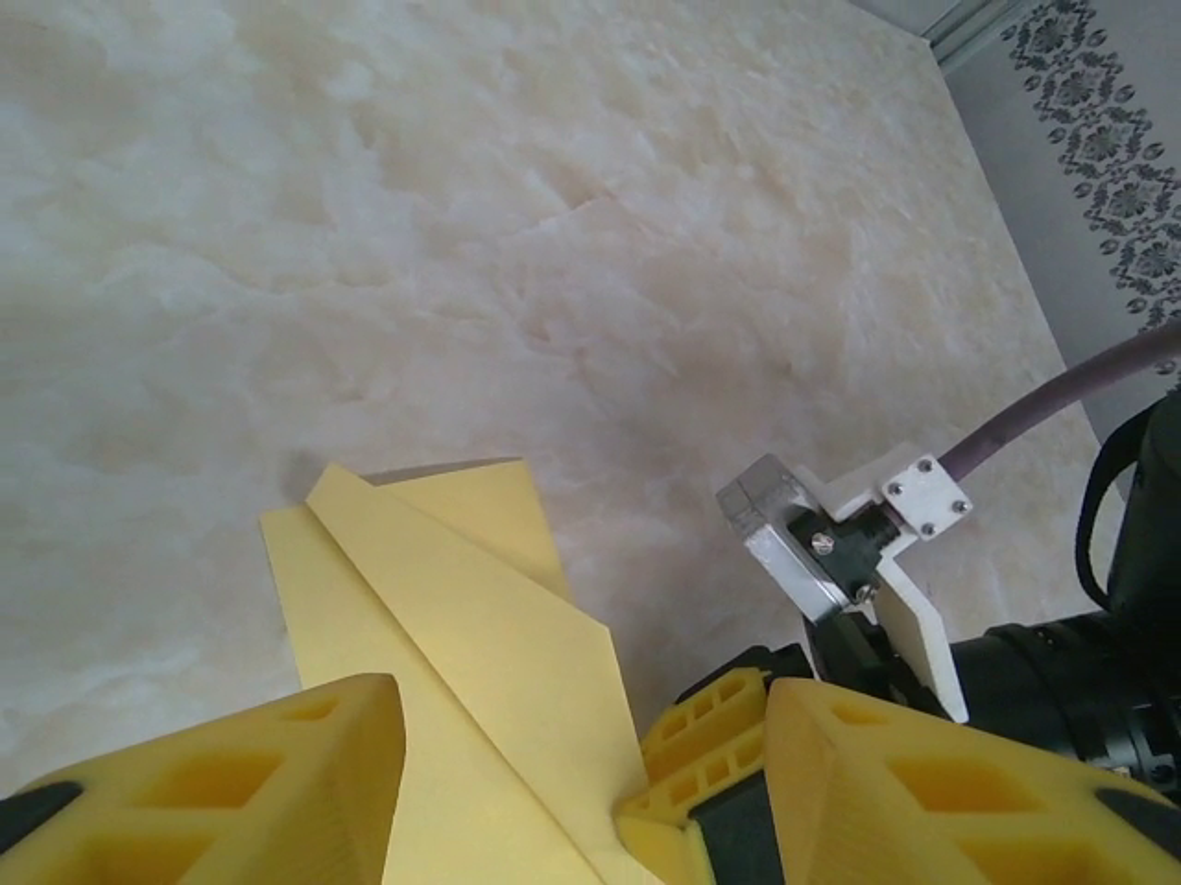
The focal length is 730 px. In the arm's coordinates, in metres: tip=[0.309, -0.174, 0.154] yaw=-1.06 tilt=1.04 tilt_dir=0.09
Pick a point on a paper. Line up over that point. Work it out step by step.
Paper: pixel (523, 755)
Where the gripper would land: (291, 753)
Gap right in the picture ≈ 0.068 m
Gap up in the picture ≈ 0.002 m
Picture right, in the arm's axes = (cos(yaw), sin(yaw)) = (cos(-1.06), sin(-1.06)) = (0.489, -0.872)
Picture up, in the arm's axes = (-sin(yaw), cos(yaw)) = (0.872, 0.489)
Move = gap right × picture right + gap up × picture up = 0.068 × (0.489, -0.872) + 0.002 × (0.872, 0.489) = (0.035, -0.058) m
Target = tip + move = (0.309, -0.174) + (0.035, -0.058) = (0.344, -0.232) m
Distance to move = √(0.035² + (-0.058)²) = 0.068 m
Lined up before moving (within 0.02 m)? 0.068 ≥ 0.02, so no
